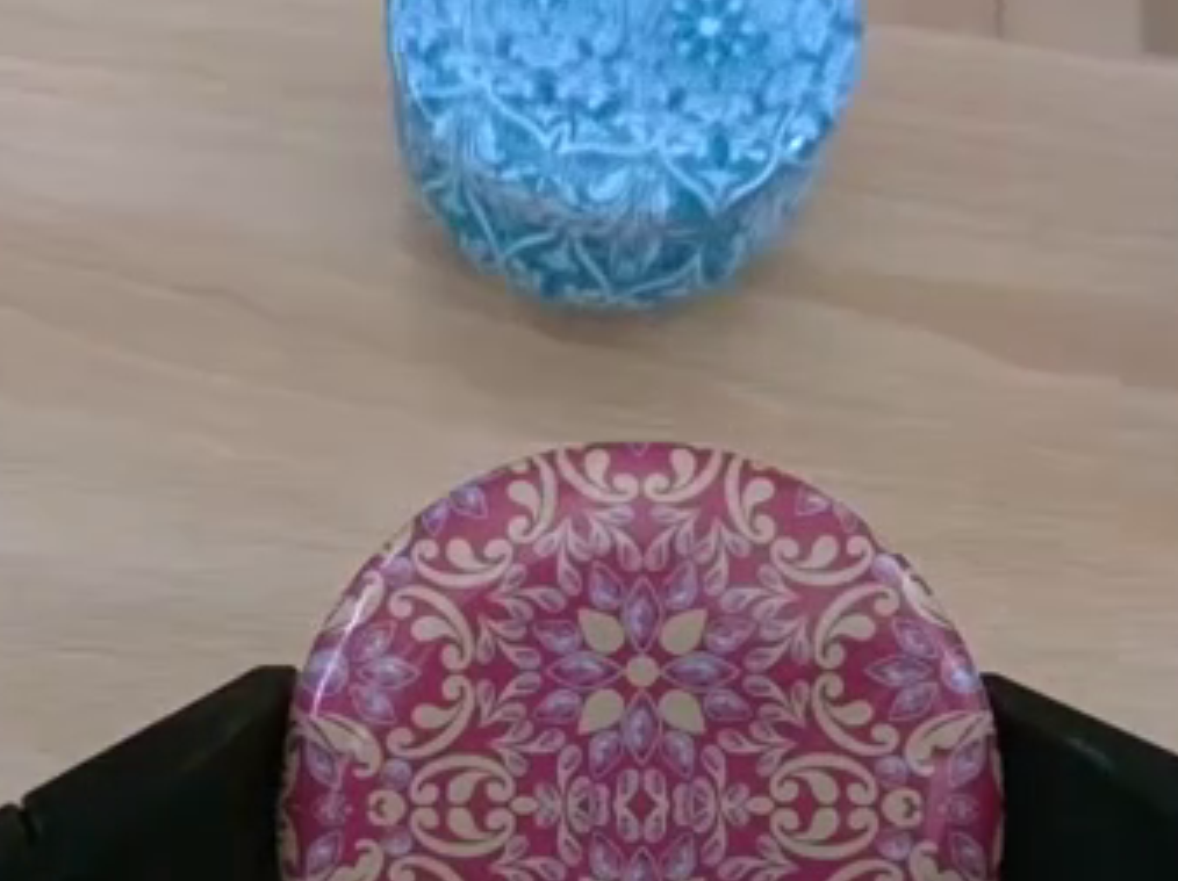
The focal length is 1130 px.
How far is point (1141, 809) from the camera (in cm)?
7.8
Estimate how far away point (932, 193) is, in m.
0.185
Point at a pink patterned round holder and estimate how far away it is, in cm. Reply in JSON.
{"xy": [639, 802], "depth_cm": 9.4}
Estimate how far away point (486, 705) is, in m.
0.095
